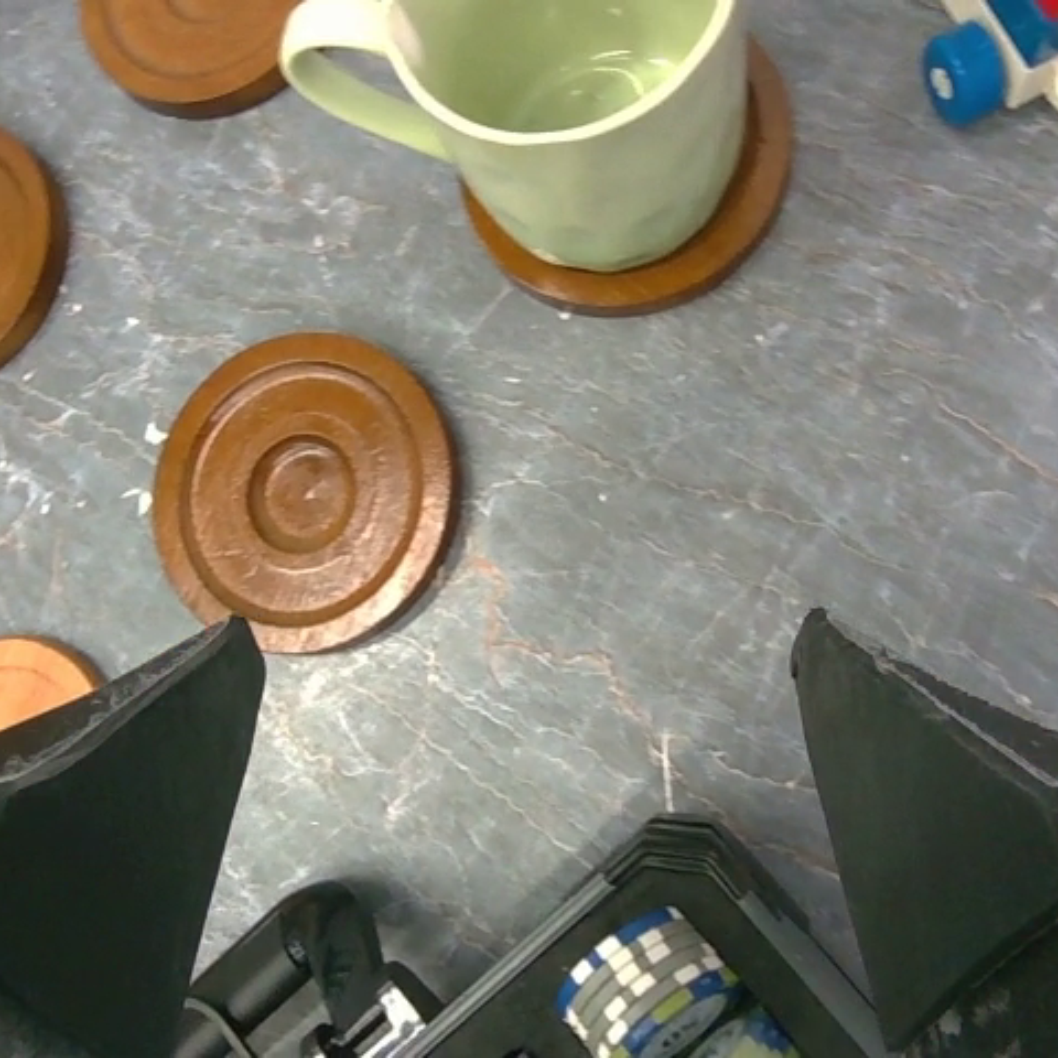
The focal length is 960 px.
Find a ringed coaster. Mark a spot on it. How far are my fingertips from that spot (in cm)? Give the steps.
Where the fingertips would meet: at (525, 639), depth ≈ 15.0 cm
Ringed coaster: at (303, 497), depth ≈ 32.3 cm
Forward = object depth - fingertip depth = 32.3 - 15.0 = 17.3 cm
Right of the fingertips ≈ -7.7 cm
Down from the fingertips ≈ -2.9 cm
Total distance = sqrt(forward^2 + right^2 + down^2) = sqrt(17.3^2 + (-7.7)^2 + (-2.9)^2) = 19.2 cm
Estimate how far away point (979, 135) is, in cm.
29.6
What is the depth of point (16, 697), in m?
0.337
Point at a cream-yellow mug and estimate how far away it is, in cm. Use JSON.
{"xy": [576, 93], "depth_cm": 31.2}
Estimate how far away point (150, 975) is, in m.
0.107
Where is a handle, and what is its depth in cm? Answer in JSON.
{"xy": [309, 71], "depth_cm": 26.9}
